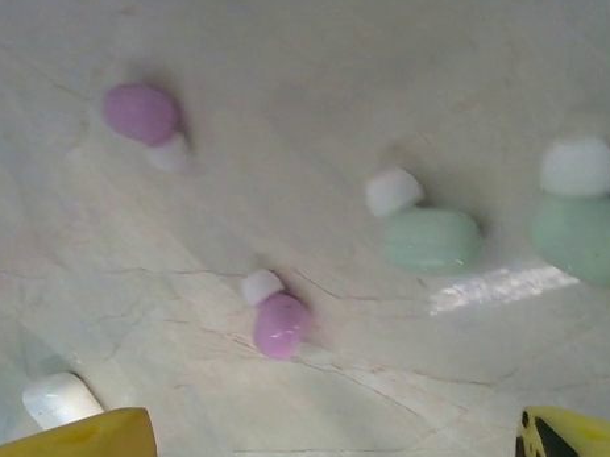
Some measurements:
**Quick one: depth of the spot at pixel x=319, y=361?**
6.5 in or so.

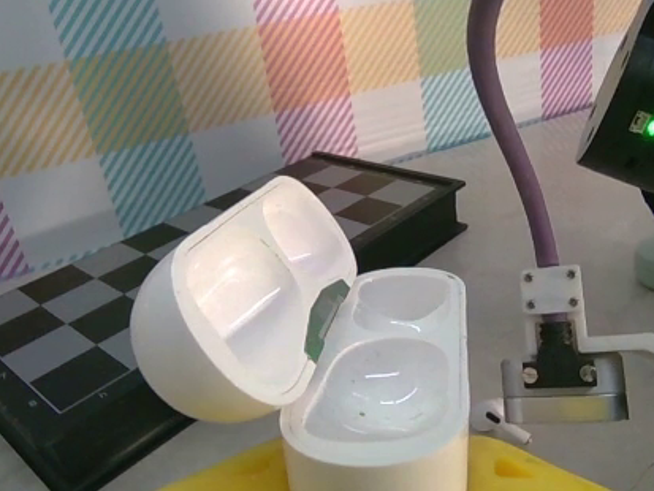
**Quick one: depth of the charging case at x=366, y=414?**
2.7 in or so.

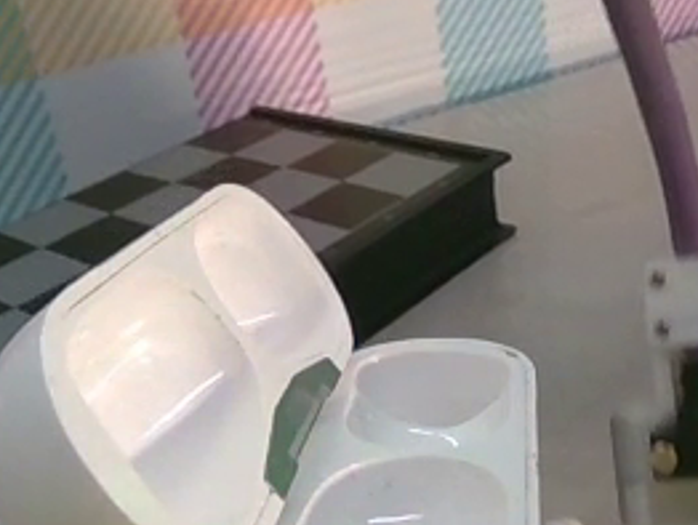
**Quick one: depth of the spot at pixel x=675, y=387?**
7.5 in or so.

